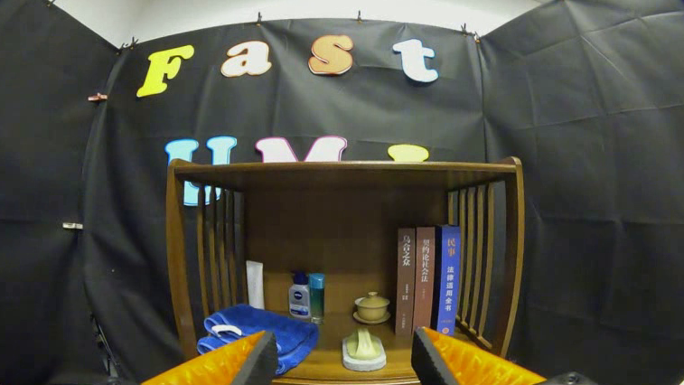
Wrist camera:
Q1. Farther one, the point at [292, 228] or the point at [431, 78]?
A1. The point at [431, 78].

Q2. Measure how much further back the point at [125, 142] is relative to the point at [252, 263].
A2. 421mm.

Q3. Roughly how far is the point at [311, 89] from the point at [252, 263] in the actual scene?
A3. 889mm.

